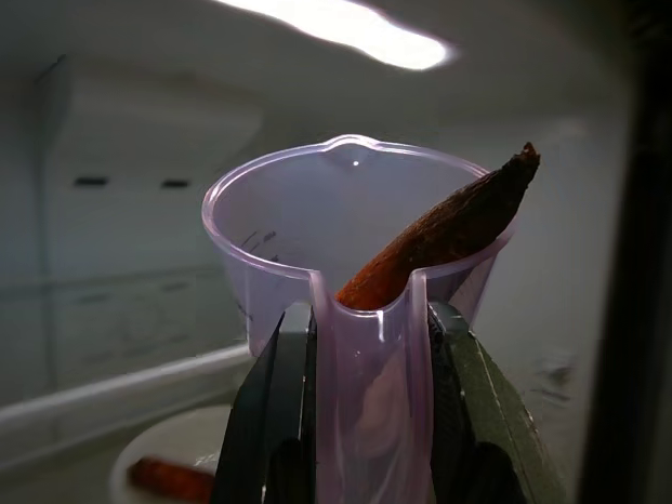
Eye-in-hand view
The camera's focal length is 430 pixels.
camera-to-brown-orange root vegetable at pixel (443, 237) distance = 111mm
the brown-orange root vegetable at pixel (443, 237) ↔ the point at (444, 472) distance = 57mm
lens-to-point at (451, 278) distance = 107mm
